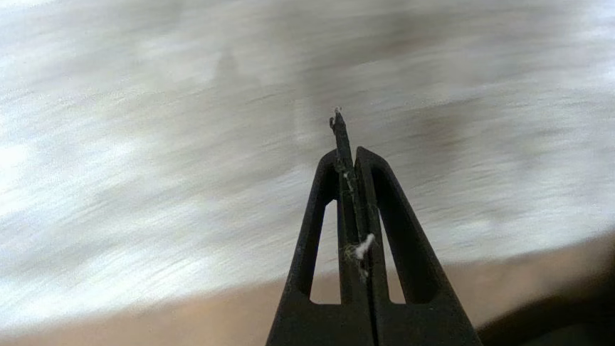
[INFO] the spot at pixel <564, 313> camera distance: 424 millimeters
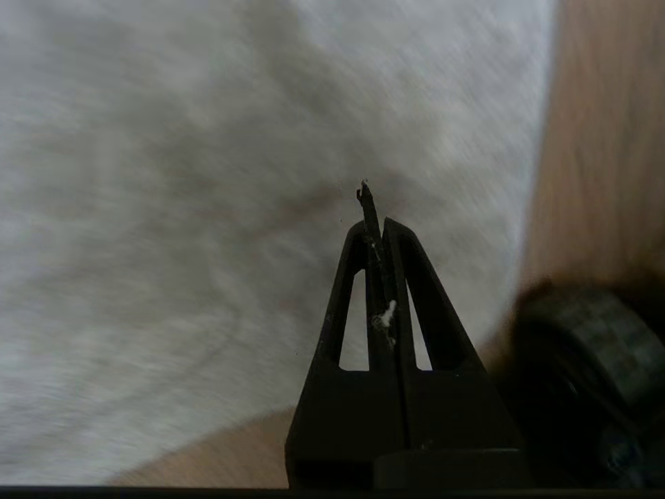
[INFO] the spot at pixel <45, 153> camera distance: 225 millimeters
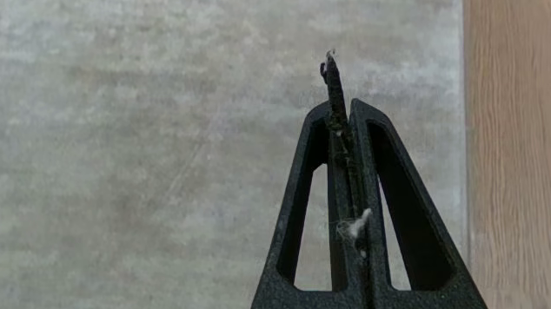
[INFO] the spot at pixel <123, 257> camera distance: 847 millimeters
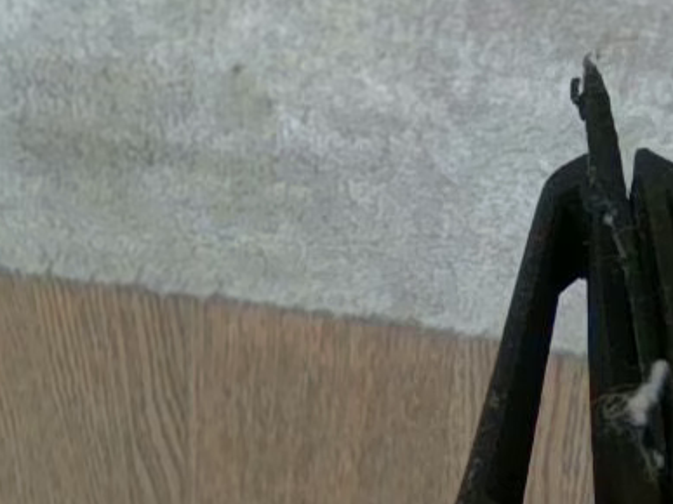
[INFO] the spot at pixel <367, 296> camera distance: 515 millimeters
